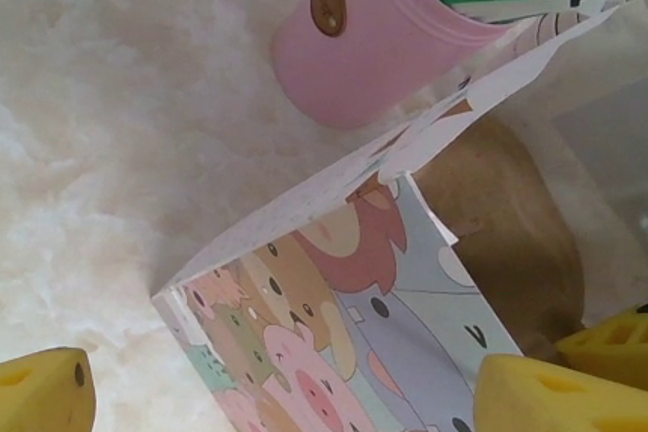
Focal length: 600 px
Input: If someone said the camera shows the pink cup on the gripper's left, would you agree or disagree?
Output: Disagree.
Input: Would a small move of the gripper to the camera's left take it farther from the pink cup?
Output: Yes.
